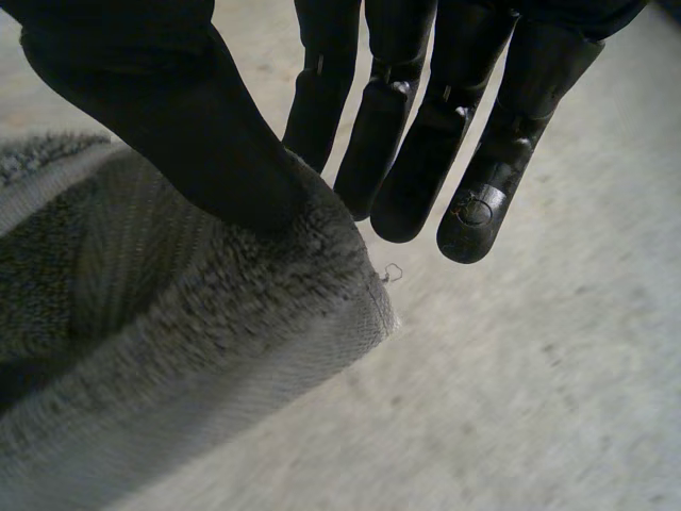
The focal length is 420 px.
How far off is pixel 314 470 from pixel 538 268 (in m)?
0.465

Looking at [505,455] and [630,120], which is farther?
[630,120]

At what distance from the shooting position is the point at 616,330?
0.675 m

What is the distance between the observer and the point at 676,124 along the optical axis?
35.11 inches

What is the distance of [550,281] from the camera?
681mm

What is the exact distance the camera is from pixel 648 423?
62.8 centimetres

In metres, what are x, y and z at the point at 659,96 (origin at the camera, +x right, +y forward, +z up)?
(0.703, 0.906, 0.340)

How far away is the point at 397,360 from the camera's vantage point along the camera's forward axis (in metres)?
0.578

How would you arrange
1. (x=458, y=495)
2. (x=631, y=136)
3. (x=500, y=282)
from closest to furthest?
(x=458, y=495) → (x=500, y=282) → (x=631, y=136)

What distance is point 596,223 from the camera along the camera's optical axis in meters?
0.745

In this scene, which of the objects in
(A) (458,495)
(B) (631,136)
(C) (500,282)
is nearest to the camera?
(A) (458,495)

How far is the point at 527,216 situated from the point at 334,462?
0.501 m

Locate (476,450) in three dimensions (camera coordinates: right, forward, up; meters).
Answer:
(0.187, 0.558, -0.267)

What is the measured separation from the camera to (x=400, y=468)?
0.529m

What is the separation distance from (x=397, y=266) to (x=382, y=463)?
0.267 meters

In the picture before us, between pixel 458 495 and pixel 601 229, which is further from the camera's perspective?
pixel 601 229

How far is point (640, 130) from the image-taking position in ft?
2.818

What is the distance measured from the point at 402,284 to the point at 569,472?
345mm

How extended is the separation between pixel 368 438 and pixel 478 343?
0.212 metres

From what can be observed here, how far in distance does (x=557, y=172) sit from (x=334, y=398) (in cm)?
57.3

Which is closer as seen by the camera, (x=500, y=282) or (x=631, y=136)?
(x=500, y=282)

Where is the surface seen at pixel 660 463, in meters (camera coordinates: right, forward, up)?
(0.474, 0.609, -0.310)

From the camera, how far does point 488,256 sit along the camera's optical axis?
67.2 cm
